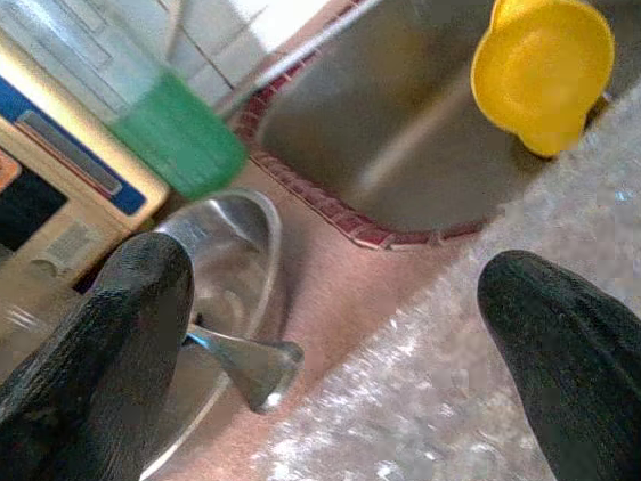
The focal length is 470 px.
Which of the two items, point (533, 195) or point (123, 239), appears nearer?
point (533, 195)

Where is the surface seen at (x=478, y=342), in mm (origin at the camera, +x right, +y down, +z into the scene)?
(41, 27, 121)

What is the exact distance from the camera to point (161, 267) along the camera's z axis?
0.284 ft

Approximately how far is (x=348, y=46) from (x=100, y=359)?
1.391 feet

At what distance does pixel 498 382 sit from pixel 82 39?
281 mm

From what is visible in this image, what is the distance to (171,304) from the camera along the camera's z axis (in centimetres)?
8.6

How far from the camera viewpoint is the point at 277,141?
0.407 m

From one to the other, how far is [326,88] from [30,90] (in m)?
0.253

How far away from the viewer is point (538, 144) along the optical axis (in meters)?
0.391

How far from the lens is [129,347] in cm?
6.8

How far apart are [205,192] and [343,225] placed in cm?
14.6

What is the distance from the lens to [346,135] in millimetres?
459

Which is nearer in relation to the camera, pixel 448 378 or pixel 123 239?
pixel 448 378

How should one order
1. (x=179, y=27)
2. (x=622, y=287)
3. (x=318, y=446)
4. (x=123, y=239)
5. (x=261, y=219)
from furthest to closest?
(x=179, y=27) → (x=123, y=239) → (x=261, y=219) → (x=318, y=446) → (x=622, y=287)

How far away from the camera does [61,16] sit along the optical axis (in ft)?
0.835

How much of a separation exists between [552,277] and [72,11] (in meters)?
0.288

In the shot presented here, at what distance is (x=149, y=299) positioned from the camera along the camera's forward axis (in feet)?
0.250

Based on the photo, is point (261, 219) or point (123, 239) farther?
point (123, 239)

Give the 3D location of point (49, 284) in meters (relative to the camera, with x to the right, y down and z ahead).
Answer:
(-0.182, 0.030, 0.301)

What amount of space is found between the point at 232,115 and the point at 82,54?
0.577 feet

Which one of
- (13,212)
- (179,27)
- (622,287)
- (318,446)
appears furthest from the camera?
(179,27)

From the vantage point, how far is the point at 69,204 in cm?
29.9

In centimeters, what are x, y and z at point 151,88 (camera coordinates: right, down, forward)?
(-10.9, -9.8, 29.0)
